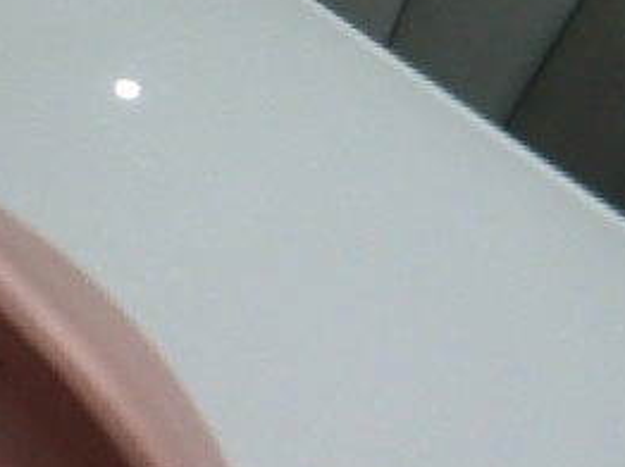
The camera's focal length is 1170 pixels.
distance from camera to the spot at pixel (542, 108) in cm? Return JSON. -> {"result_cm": 98.6}
distance from camera to the spot at pixel (399, 248) in cm? Return JSON. -> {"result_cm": 58.2}
distance from camera to the spot at pixel (437, 399) in cm? Return JSON. -> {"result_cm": 50.9}
distance from camera to the spot at pixel (134, 41) in cm? Return JSON. -> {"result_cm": 64.9}
distance from camera to the spot at pixel (394, 306) in cm? Return JSON. -> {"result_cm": 54.8}
distance from camera to the spot at pixel (366, 384) in cm? Return JSON. -> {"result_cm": 50.1}
What distance separates the spot at pixel (542, 108) from the spot at pixel (595, 20) in cm? Return JSON. -> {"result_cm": 8.0}
